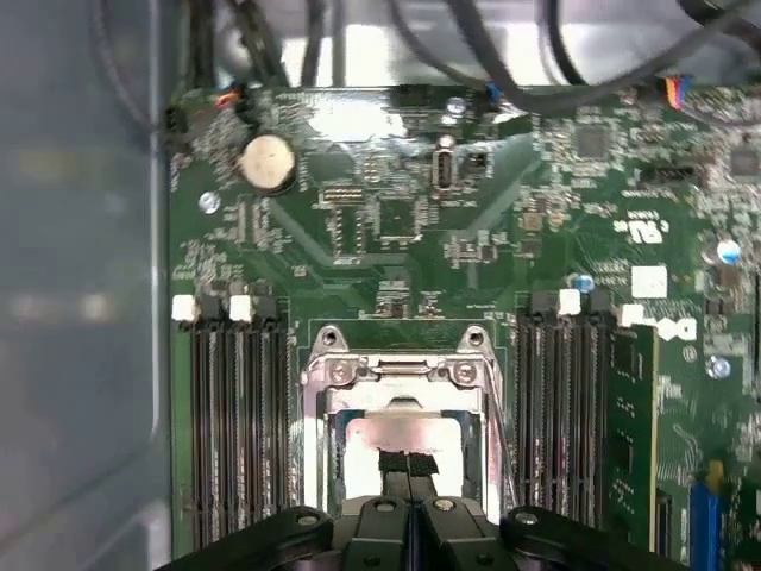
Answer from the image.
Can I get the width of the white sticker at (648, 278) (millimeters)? around 14 mm
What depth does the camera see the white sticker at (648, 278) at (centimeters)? around 18.0 cm
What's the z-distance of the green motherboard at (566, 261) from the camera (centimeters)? around 18.1 cm
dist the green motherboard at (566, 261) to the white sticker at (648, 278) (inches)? around 1.3 in
